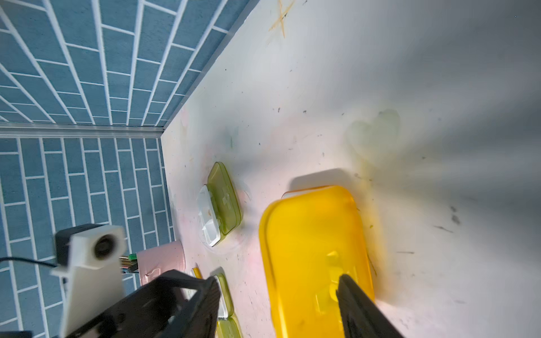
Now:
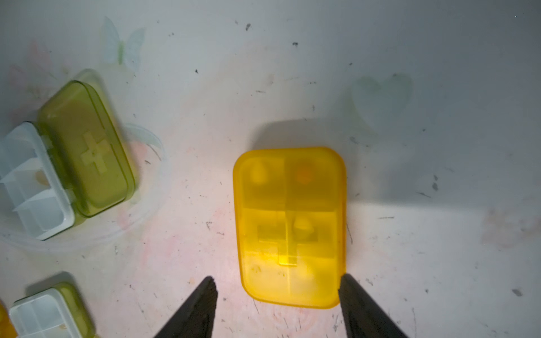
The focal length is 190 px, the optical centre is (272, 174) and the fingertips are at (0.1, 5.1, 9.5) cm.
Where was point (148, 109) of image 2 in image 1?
[243, 170]
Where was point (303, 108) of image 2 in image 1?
[317, 156]
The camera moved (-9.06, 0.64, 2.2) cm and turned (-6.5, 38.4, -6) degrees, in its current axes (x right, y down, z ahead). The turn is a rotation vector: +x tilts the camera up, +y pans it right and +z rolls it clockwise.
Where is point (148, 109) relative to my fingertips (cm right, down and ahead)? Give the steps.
In image 1: (243, 170)
Lens distortion: small
Without the rotation = (243, 170) rotated by (6.5, -38.4, 6) degrees = (69, 127)
Shift in x = 69 − 148 = -79 px
Pixels from centre = 69 − 272 = -203 px
Depth = (focal length × move right − pixels from centre × move ahead) / shift = (190 × (-9.06) − (-203) × 2.2) / (-79) = (-1721.4 − (-446.6)) / (-79) = -1274.8 / (-79) = 16.1 cm
Right of the camera ≈ -10.5 cm
Down from the camera ≈ -5.1 cm
Offset = (right, down, depth) − fingertips = (-10.5, -5.1, 16.1) − (0.1, 5.1, 9.5) = (-10.6, -10.2, 6.6) cm
Between the fingers? no
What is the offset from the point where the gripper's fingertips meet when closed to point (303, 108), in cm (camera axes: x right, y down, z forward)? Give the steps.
In image 1: (317, 156)
Lens distortion: small
Without the rotation = (317, 156) rotated by (6.5, -38.4, 6) degrees = (186, 129)
Shift in x = 186 − 303 = -117 px
Pixels from centre = 186 − 272 = -86 px
Depth = (focal length × move right − pixels from centre × move ahead) / shift = (190 × (-9.06) − (-86) × 2.2) / (-117) = (-1721.4 − (-189.2)) / (-117) = -1532.2 / (-117) = 13.1 cm
Right of the camera ≈ 2.2 cm
Down from the camera ≈ -4.2 cm
Offset = (right, down, depth) − fingertips = (2.2, -4.2, 13.1) − (0.1, 5.1, 9.5) = (2.1, -9.3, 3.6) cm
Between the fingers? no
